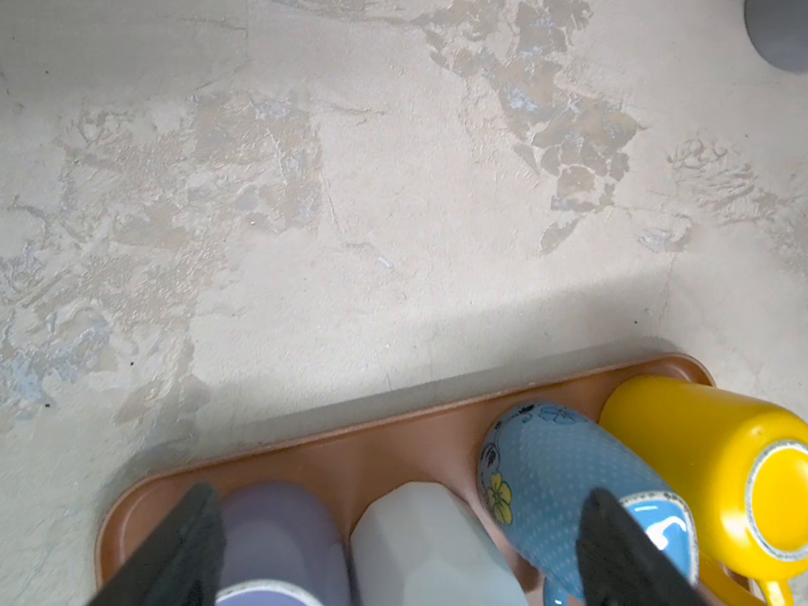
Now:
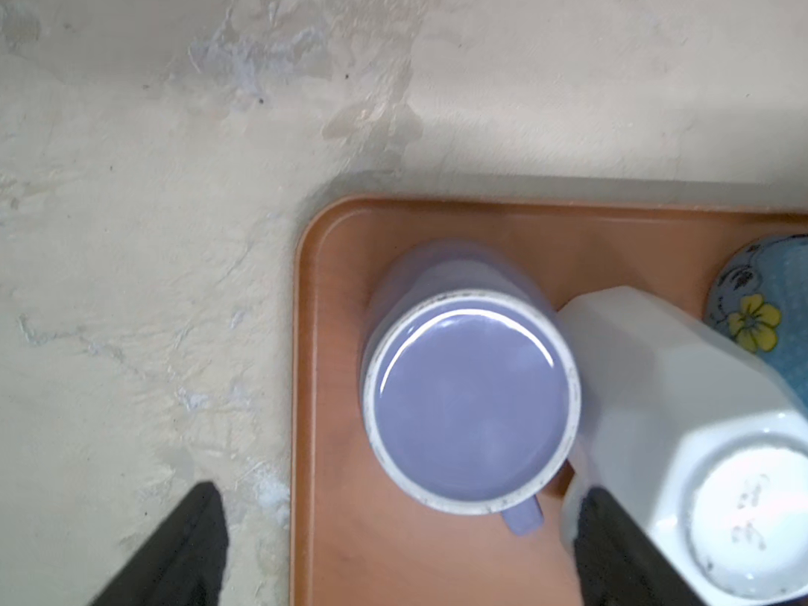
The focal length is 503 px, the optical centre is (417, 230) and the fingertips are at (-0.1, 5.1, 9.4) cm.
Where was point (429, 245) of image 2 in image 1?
[228, 501]
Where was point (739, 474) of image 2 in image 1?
out of view
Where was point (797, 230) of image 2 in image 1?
[526, 401]
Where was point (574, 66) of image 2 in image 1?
[333, 310]
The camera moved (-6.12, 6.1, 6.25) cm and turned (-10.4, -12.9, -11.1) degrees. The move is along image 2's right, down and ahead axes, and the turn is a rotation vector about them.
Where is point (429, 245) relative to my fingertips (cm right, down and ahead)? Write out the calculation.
Same point in image 1: (228, 501)
Lens distortion: small, but non-square pixels can throw off triangulation
Depth ≈ 24.3 cm
Right of the camera = (x - centre x) * depth / focal length = (429 - 417) * 24.3 / 503 = 0.6 cm
Down from the camera = (y - centre y) * depth / focal length = (245 - 230) * 24.3 / 503 = 0.7 cm
From the fingertips = (right, down, depth) - fingertips = (0.6, 0.7, 24.3) - (-0.1, 5.1, 9.4) = (0.7, -4.4, 14.9) cm
Between the fingers? no
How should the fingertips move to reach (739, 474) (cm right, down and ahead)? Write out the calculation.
Same point in image 1: out of view, so can't triangulate
Depth ≈ 14.6 cm
Right of the camera ≈ 9.4 cm
Down from the camera ≈ 6.7 cm
From the fingertips = (right, down, depth) - fingertips = (9.4, 6.7, 14.6) - (-0.1, 5.1, 9.4) = (9.5, 1.6, 5.2) cm
Between the fingers? no
